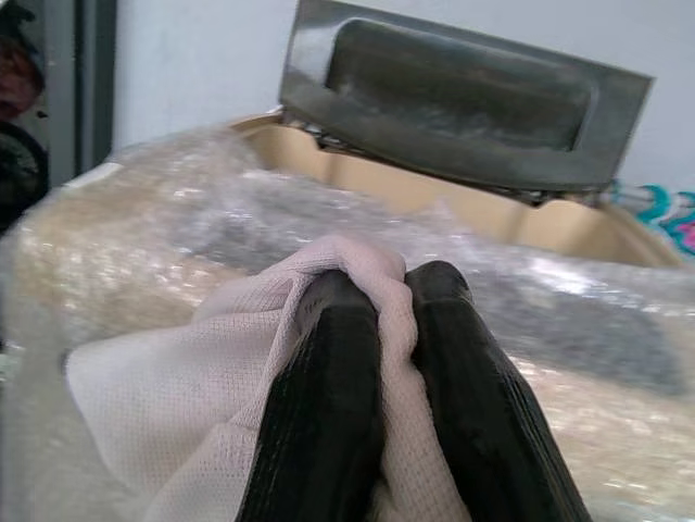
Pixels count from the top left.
depth separation the spot at column 383, row 362 to the spot at column 269, row 359 = 3cm
depth separation the spot at column 371, row 501 to the spot at column 119, row 187 = 21cm
depth separation the spot at column 109, row 352 to the spot at column 129, row 307 = 12cm
the spot at column 190, row 230 observed depth = 25cm
